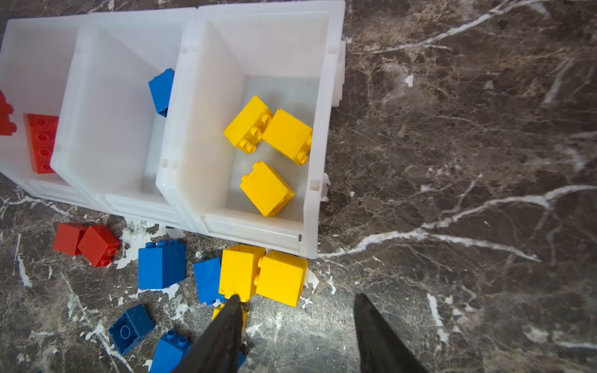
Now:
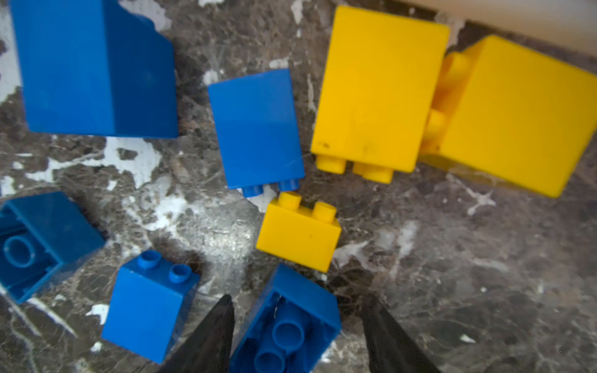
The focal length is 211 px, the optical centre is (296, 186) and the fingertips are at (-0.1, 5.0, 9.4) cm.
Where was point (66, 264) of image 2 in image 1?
[140, 337]
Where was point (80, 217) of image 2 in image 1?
[146, 314]
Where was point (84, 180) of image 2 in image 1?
[149, 297]
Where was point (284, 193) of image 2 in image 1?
[220, 303]
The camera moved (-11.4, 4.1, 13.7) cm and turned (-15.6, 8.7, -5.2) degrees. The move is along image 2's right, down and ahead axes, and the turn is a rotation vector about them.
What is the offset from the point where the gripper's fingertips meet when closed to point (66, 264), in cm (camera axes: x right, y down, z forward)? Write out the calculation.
In image 1: (140, 337)
Lens distortion: small, but non-square pixels can throw off triangulation
Depth by eye ≈ 8.8 cm
Right of the camera ≈ -9.7 cm
Down from the camera ≈ 3.1 cm
From the fingertips = (right, down, depth) − fingertips = (-9.7, 3.1, 8.8) − (-0.1, 5.0, 9.4) = (-9.6, -1.9, -0.6) cm
Would closing now pinch that exact spot? no
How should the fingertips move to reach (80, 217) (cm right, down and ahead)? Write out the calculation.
In image 1: (146, 314)
Lens distortion: small, but non-square pixels can throw off triangulation
Depth by eye ≈ 10.1 cm
Right of the camera ≈ -10.5 cm
Down from the camera ≈ 1.4 cm
From the fingertips = (right, down, depth) − fingertips = (-10.5, 1.4, 10.1) − (-0.1, 5.0, 9.4) = (-10.4, -3.6, 0.7) cm
Would closing now pinch that exact spot? no
